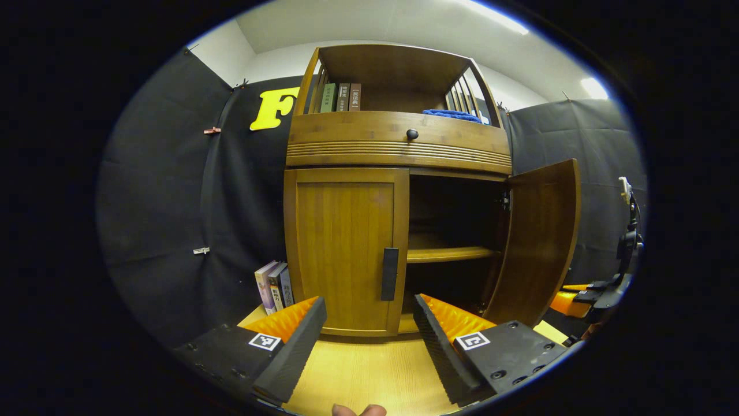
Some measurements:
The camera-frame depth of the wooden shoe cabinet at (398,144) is 38.6 cm.
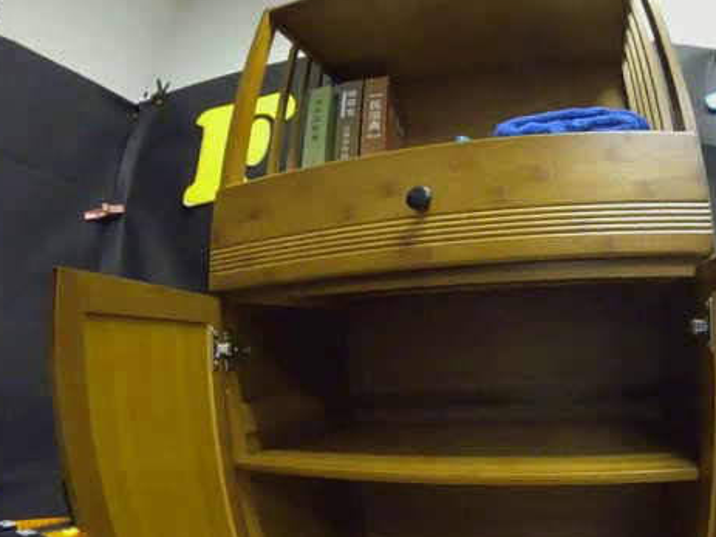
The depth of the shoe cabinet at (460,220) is 48.5 cm.
